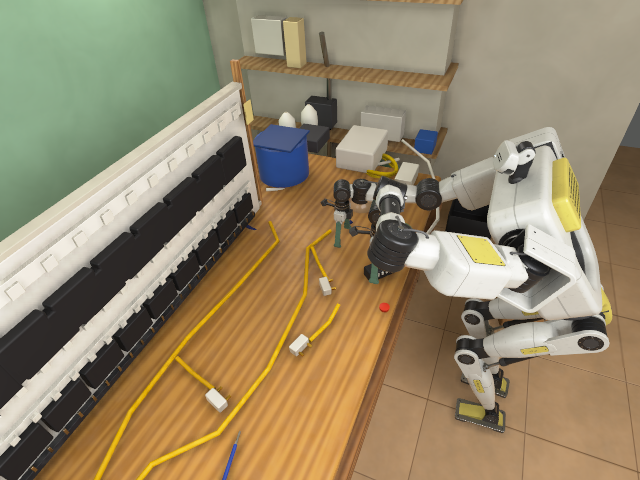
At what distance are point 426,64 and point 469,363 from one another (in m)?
1.777

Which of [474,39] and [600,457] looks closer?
[600,457]

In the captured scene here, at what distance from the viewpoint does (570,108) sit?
260.6 cm

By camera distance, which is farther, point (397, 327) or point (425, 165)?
point (425, 165)

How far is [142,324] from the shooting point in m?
1.442

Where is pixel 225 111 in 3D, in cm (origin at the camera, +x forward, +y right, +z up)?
(165.5, -37.3, 50.7)

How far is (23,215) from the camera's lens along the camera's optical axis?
2.229m

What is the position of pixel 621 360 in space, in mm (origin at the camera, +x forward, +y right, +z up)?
(2200, 1582, -632)

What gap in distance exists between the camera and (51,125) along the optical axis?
7.412 ft

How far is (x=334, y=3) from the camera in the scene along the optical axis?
99.59 inches

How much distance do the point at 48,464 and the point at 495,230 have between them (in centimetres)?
147.8

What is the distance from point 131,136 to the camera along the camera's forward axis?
2781 mm

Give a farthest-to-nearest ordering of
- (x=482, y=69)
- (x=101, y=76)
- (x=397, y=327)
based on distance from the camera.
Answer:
1. (x=482, y=69)
2. (x=101, y=76)
3. (x=397, y=327)

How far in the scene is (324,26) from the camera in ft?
8.659

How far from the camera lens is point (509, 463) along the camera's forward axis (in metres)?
1.849

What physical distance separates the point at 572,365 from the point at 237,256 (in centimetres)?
181.3

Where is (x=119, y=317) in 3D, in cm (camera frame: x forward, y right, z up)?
(137.2, -65.6, -25.4)

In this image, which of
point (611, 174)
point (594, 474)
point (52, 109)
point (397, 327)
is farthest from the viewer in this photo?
point (611, 174)

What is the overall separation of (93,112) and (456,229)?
7.881 feet

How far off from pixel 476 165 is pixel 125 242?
1.275 metres

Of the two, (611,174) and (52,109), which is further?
(611,174)

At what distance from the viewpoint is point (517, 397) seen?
2.074 meters

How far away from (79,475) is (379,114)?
7.912 ft
